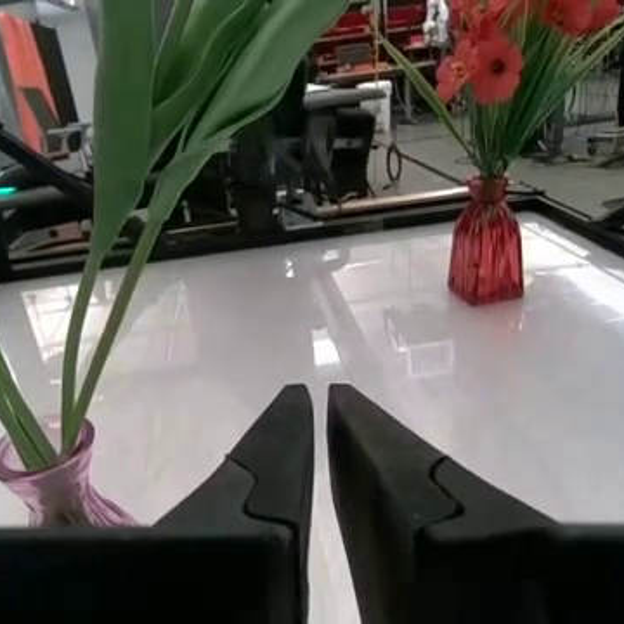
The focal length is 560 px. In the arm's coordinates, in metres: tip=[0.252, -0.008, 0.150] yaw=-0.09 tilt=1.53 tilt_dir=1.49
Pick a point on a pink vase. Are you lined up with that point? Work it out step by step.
Pink vase: pixel (59, 489)
Going straight down, the gripper lands: below the picture
Error right in the picture ≈ -0.077 m
Error up in the picture ≈ 0.036 m
Picture right, in the arm's axes = (cos(yaw), sin(yaw)) = (cos(-0.09), sin(-0.09)) = (0.996, -0.090)
Picture up, in the arm's axes = (-sin(yaw), cos(yaw)) = (0.090, 0.996)
Move = error right · picture right + error up · picture up = -0.077 · (0.996, -0.090) + 0.036 · (0.090, 0.996) = (-0.073, 0.043) m
Target = tip + move = (0.252, -0.008) + (-0.073, 0.043) = (0.179, 0.035) m
Length of the move = √((-0.073)² + 0.043²) = 0.085 m
Lined up (within 0.02 m)? 0.085 ≥ 0.02, so no
